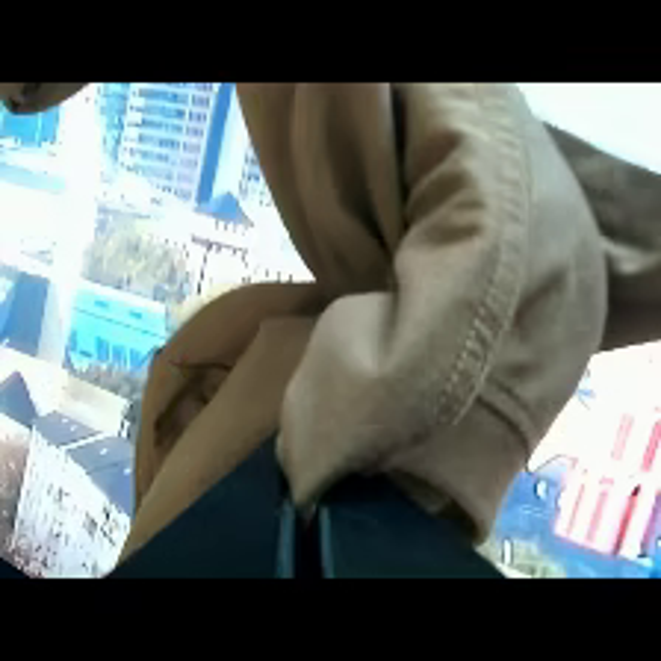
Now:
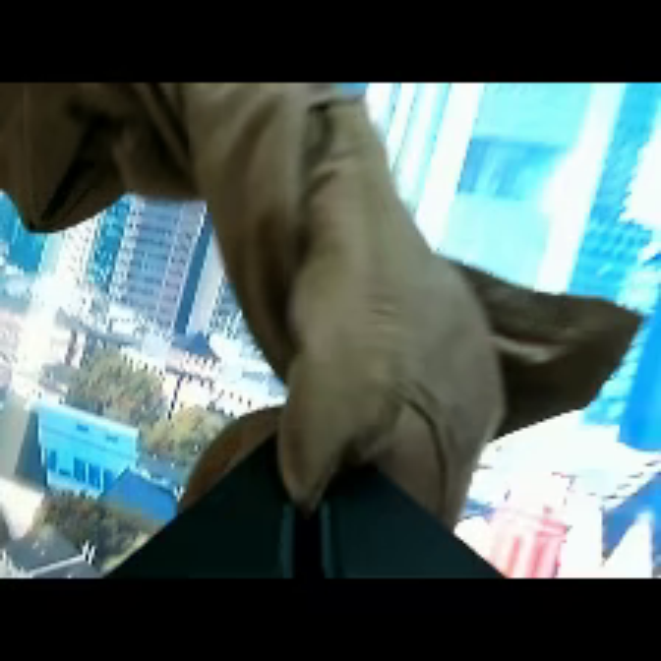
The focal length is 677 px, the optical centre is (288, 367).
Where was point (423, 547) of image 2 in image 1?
on the gripper
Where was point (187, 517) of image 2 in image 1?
on the gripper
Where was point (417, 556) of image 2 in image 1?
on the gripper
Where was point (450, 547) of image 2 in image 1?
on the gripper
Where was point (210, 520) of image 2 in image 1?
on the gripper
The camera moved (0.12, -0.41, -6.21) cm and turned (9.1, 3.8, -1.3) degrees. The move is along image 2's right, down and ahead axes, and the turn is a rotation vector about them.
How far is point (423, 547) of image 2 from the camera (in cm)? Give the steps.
Same point in image 1: it moves with the camera, so can't triangulate
Depth ≈ 10.5 cm
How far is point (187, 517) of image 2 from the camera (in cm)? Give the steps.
Same point in image 1: it moves with the camera, so can't triangulate
Depth ≈ 11.5 cm
